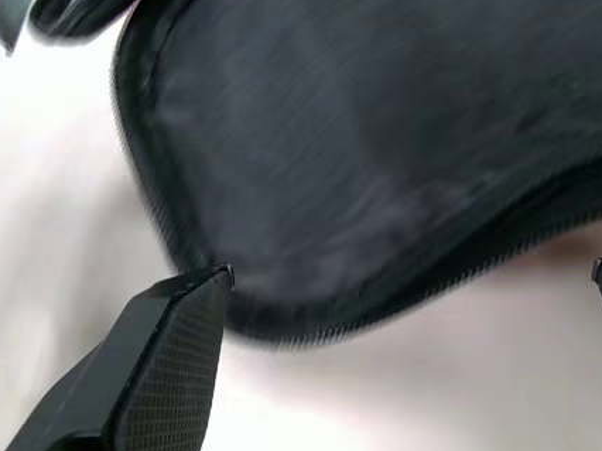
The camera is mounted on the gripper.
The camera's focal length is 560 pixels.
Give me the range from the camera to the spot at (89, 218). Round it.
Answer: 0.34 m.
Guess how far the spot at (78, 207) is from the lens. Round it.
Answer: 0.36 m.
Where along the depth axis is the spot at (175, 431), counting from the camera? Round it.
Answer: 0.08 m.
